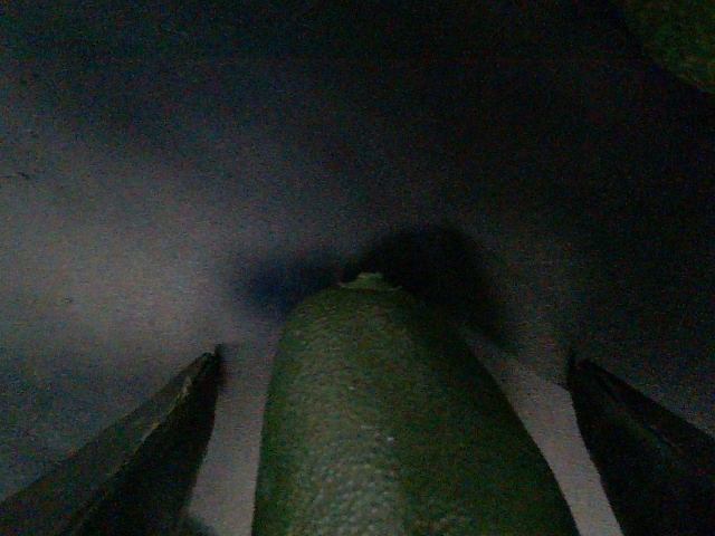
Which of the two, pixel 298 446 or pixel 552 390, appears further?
pixel 552 390

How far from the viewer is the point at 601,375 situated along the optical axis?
0.09m

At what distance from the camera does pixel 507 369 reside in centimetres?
10.3

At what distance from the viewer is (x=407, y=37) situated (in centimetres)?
8.9

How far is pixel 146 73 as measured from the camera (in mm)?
89

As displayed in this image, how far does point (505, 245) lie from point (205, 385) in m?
0.07

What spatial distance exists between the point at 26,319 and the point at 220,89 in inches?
2.62

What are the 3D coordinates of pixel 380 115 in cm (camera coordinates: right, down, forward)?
(0.5, -3.2, 9.1)

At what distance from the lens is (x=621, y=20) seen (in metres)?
0.09

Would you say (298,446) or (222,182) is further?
(222,182)

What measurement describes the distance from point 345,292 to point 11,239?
73 mm

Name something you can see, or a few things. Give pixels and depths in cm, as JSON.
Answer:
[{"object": "bench", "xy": [169, 168], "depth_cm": 9.3}, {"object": "avocado", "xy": [391, 448], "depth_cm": 5.7}]

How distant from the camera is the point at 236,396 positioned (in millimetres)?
102

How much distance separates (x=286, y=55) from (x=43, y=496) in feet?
0.28

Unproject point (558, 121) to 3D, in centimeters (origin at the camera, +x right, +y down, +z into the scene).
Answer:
(4.2, -3.2, 9.2)

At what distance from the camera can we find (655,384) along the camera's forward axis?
10.3 centimetres

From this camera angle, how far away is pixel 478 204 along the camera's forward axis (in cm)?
9.6
